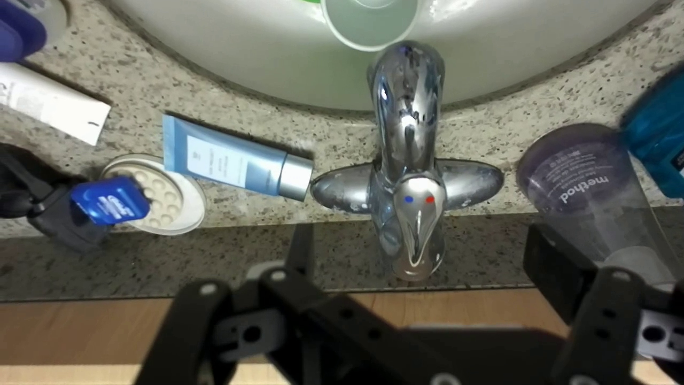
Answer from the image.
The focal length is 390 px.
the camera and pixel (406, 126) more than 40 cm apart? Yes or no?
no
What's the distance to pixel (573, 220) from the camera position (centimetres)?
Roughly 26.6 cm.
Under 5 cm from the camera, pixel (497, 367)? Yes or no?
no
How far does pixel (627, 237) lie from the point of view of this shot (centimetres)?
Somewhere near 23.8 cm.
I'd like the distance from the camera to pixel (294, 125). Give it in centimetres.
30.2 cm from the camera.
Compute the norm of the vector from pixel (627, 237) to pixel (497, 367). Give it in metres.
It's about 0.208 m.
